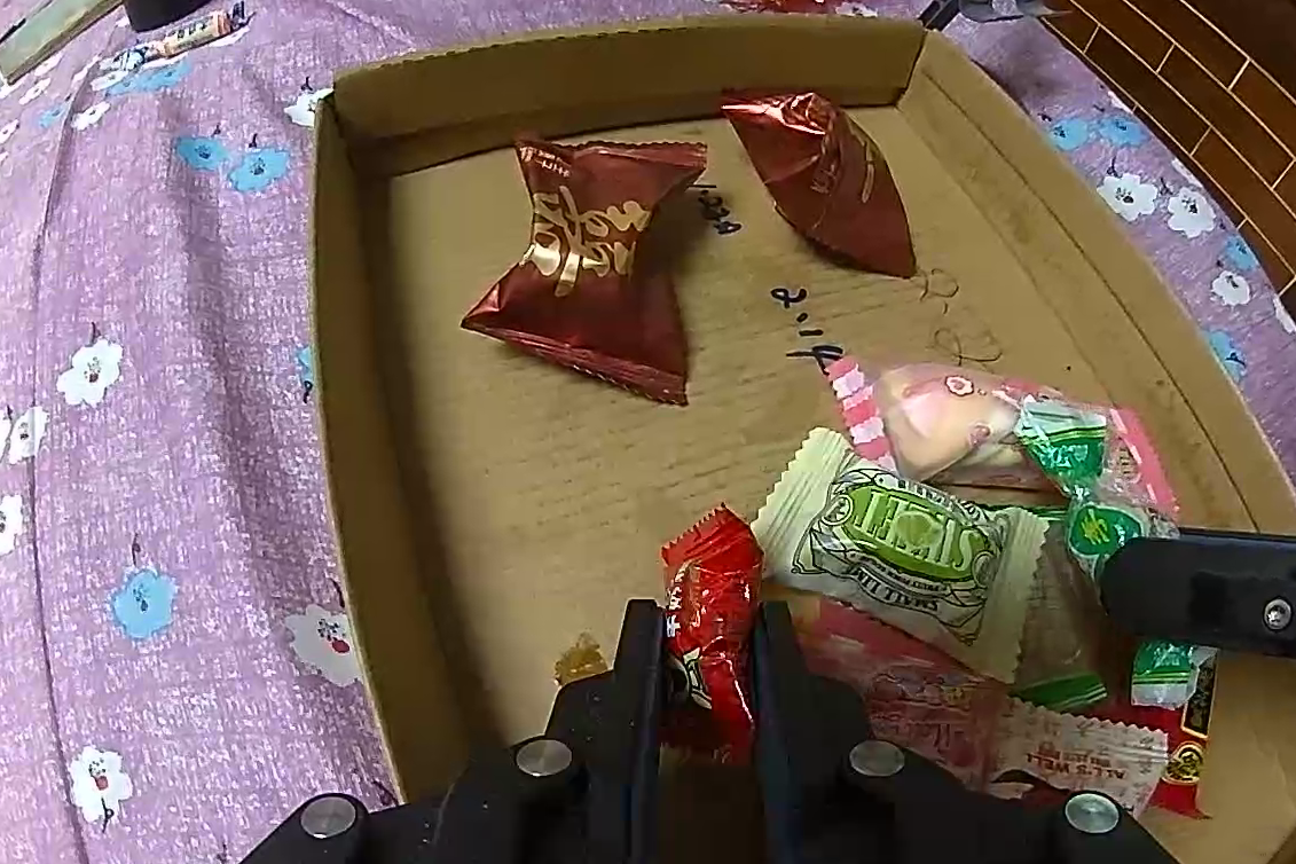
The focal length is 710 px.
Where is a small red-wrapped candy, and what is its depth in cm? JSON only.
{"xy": [713, 622], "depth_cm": 11.1}
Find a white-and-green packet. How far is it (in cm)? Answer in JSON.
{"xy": [894, 554], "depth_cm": 12.1}
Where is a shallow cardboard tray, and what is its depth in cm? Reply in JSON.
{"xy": [335, 336], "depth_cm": 13.1}
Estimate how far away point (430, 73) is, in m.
0.168
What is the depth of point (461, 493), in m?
0.148
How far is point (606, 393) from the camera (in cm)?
16.4
